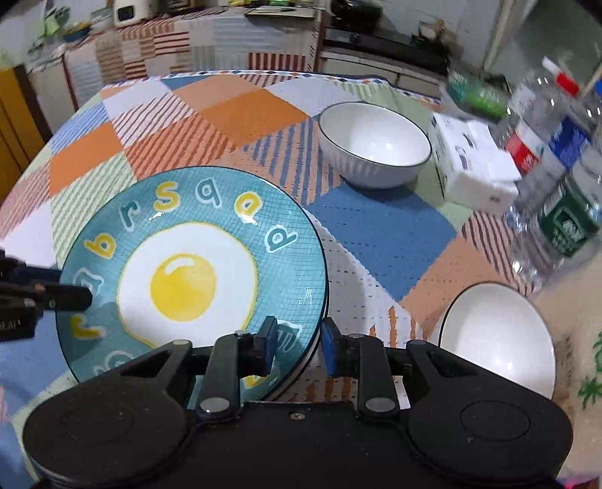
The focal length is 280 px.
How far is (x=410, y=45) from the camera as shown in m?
0.903

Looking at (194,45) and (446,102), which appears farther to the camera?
(194,45)

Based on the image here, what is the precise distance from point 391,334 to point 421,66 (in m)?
1.267

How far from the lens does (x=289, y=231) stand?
0.207 metres

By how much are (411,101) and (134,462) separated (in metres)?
0.568

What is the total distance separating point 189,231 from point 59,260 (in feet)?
0.539

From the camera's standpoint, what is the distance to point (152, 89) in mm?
407

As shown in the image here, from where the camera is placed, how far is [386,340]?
206 mm

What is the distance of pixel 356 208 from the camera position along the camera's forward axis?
10.82 inches

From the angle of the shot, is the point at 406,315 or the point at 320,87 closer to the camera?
the point at 406,315

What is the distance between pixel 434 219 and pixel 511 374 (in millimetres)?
177

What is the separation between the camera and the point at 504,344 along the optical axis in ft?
0.587

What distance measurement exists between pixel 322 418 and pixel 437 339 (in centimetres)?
12.1

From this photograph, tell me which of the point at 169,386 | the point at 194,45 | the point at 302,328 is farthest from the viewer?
the point at 194,45

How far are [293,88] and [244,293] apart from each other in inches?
15.01

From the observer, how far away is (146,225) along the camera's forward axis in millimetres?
217

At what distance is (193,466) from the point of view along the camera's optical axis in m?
0.038

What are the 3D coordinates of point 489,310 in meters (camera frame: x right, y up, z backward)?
(0.151, -0.039, -0.183)

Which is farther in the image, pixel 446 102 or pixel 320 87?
pixel 320 87

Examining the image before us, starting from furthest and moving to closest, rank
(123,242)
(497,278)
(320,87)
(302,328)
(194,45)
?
(194,45) > (320,87) > (497,278) > (123,242) > (302,328)

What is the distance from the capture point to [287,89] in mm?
408

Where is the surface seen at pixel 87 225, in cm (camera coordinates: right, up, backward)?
(-17.4, 2.9, -18.6)

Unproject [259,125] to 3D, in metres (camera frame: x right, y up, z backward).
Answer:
(-0.052, 0.179, -0.343)
